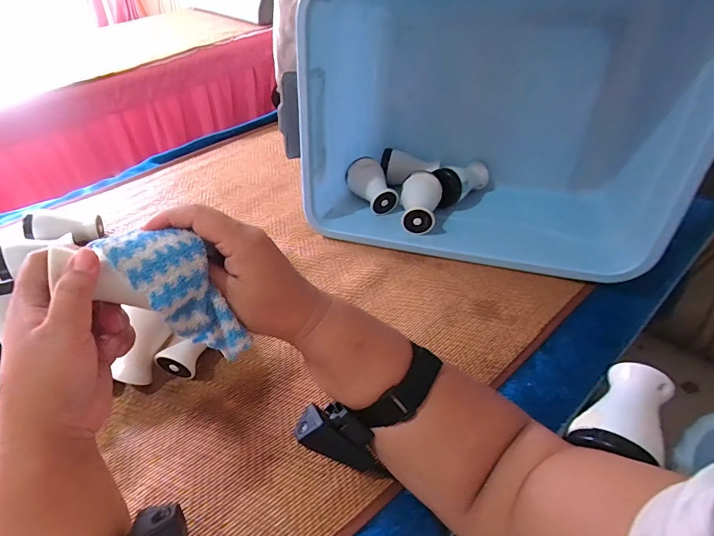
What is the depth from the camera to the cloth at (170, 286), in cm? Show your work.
Edges: (99, 239), (235, 360)
True span across the line of sight ≈ 13.2 cm
Span in pixels = √((235 - 99)² + (360 - 239)²) = 182 px
Focal length ≈ 400 px
Depth = focal length × true span / span in pixels = 400 × 13.2 / 182 = 29.0 cm
